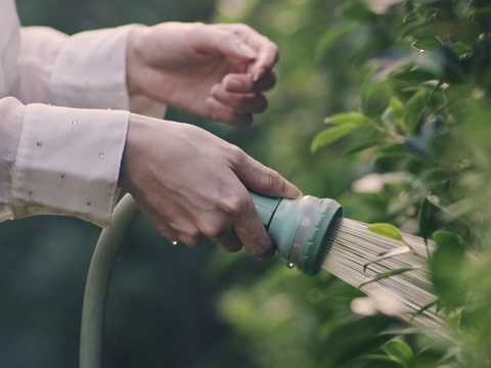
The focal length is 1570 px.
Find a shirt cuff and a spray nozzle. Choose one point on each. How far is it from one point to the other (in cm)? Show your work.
Shirt cuff: at (69, 163), depth ≈ 127.0 cm
Spray nozzle: at (300, 228), depth ≈ 124.5 cm
Gap across the image ≈ 19.4 cm
Depth gap = 127.0 − 124.5 = 2.5 cm
Straight-line distance = √(gap across the image² + depth gap²) = √(19.4² + 2.5²) = 19.6 cm
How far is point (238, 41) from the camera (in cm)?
163.4
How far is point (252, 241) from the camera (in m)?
1.258
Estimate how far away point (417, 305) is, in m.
1.211
